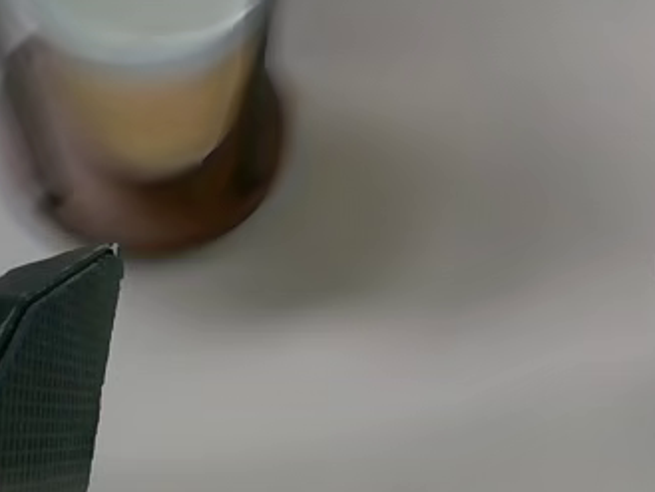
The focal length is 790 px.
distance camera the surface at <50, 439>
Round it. It's 3 inches away.
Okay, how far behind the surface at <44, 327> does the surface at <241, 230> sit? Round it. About 8 inches further away.
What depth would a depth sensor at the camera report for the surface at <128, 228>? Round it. I'd estimate 10 inches.
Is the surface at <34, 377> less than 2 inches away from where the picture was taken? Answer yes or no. no
